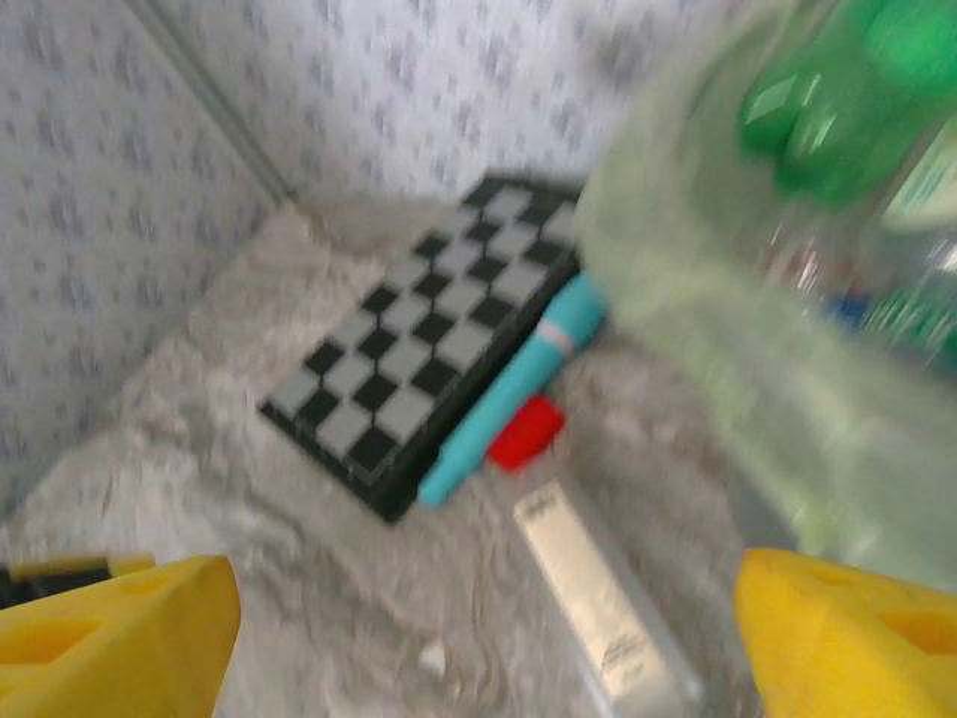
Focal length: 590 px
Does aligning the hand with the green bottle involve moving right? Yep.
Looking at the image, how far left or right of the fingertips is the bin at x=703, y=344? My estimate is 54mm to the right.
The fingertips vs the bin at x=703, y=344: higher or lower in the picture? In the picture, the fingertips appear lower than the bin at x=703, y=344.
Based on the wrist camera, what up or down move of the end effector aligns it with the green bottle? Move 66mm up.
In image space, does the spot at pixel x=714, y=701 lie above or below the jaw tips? The spot at pixel x=714, y=701 appears below the jaw tips in the image.
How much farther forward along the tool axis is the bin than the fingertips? 62mm forward.
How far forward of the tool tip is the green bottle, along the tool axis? 160mm.
